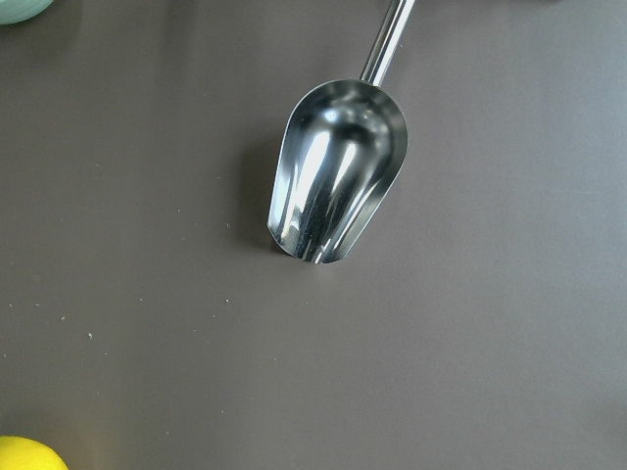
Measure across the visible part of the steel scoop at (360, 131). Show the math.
Actual size ≈ 9.4 cm
Edges: (291, 114), (406, 142)
Size in the image = √((406 - 291)² + (142 - 114)²) = 118 px
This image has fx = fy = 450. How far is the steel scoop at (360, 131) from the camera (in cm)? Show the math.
Distance = focal length · actual size / size in the image = 450 · 9.4 / 118 = 35.8 cm
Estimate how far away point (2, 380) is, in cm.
36.2
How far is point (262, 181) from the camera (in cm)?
39.3
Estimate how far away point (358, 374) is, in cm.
36.7
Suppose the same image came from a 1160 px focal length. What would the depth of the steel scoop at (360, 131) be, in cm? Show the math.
Distance = focal length · actual size / size in the image = 1160 · 9.4 / 118 = 92.4 cm
